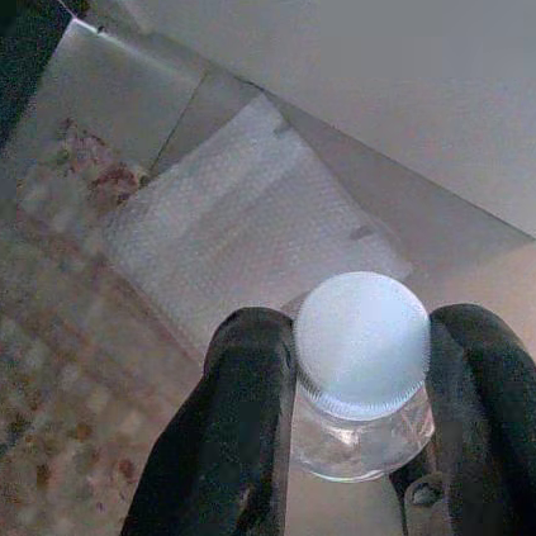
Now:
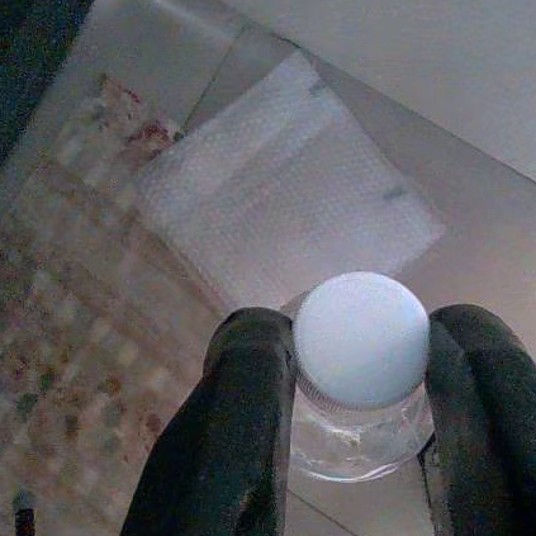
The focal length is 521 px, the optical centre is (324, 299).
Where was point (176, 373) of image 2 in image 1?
[149, 416]
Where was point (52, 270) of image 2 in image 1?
[19, 317]
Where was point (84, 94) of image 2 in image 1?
[48, 139]
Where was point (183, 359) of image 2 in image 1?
[156, 402]
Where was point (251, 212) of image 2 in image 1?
[219, 254]
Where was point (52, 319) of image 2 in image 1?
[20, 367]
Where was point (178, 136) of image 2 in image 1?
[144, 180]
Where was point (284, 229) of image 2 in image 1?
[253, 271]
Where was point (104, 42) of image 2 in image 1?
[67, 87]
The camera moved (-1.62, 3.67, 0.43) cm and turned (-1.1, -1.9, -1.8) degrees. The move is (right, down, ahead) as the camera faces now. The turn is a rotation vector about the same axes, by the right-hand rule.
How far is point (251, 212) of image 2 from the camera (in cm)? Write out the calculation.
Match in image 1: (219, 254)
Lens distortion: small
Corrected for the turn = (219, 254) rotated by (1.1, 1.9, 1.8) degrees = (238, 241)
Shift in y = 241 - 212 = 29 px
Pixels from centre = 241 - 299 = -58 px
Depth = (focal length · move down - pixels from centre · move ahead) / shift = (521 · 3.67 - (-58) · 0.43) / 29 = (1912.07 - (-24.94)) / 29 = 1937.01 / 29 = 66.8 cm
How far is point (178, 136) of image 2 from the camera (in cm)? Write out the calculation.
Match in image 1: (144, 180)
Lens distortion: small
Corrected for the turn = (144, 180) rotated by (1.1, 1.9, 1.8) degrees = (166, 165)
Shift in y = 165 - 136 = 29 px
Pixels from centre = 165 - 299 = -134 px
Depth = (focal length · move down - pixels from centre · move ahead) / shift = (521 · 3.67 - (-134) · 0.43) / 29 = (1912.07 - (-57.62)) / 29 = 1969.69 / 29 = 67.9 cm
